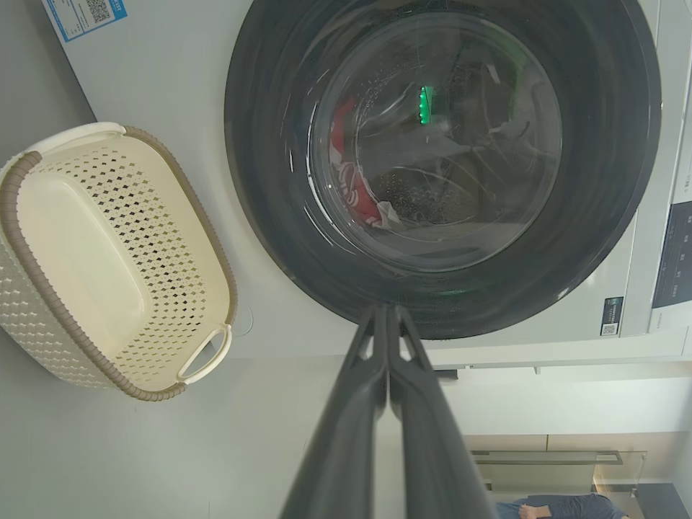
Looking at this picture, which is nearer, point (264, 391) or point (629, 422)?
point (264, 391)

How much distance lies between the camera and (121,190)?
45.7cm

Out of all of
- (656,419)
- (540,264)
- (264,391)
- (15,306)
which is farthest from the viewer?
(656,419)

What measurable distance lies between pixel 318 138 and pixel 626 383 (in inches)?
135.66

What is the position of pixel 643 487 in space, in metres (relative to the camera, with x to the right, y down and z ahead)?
(3.051, 2.354, 3.129)

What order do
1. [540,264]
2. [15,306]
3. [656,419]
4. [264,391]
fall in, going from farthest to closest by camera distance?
[656,419]
[264,391]
[540,264]
[15,306]

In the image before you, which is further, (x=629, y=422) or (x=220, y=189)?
(x=629, y=422)

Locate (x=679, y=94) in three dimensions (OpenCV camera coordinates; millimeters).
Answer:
(329, -165, 313)

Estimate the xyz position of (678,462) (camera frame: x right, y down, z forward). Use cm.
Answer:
(319.3, 195.6, 288.7)

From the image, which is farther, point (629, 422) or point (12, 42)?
point (629, 422)

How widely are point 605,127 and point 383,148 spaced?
9.71 inches

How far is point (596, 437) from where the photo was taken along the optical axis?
2978 millimetres

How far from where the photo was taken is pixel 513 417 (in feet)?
10.043

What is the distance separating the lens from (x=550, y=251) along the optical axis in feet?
1.305

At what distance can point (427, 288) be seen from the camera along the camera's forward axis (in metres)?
0.456

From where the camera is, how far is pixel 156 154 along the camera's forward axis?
43.4 cm

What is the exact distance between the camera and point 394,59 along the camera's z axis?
1.314 ft

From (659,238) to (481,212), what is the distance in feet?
0.708

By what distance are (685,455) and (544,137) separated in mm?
4259

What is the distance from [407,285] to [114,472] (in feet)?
1.514

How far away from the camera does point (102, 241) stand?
469mm

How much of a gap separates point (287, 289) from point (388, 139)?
0.816 ft

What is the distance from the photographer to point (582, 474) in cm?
319.7
